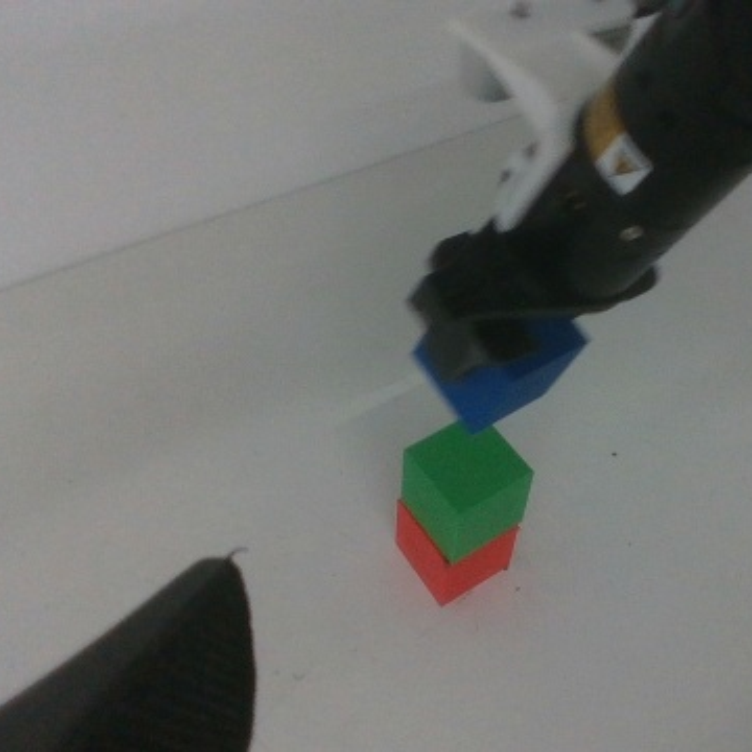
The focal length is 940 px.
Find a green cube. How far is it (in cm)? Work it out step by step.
Position in the image: (462, 477)
Edge pixels: (434, 433), (498, 534)
Apparent span = sqrt((498 - 434)^2 + (534 - 433)^2) = 120 px
True span: about 6.5 cm
Distance = focal length * true span / apparent span = 940 * 6.5 / 120 = 50.9 cm
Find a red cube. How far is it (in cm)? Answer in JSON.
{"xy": [450, 577], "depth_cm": 52.5}
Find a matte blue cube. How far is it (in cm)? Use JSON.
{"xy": [496, 389], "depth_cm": 37.4}
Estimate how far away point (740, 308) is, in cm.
73.1
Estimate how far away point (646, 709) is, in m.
0.524
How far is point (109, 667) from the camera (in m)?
0.088
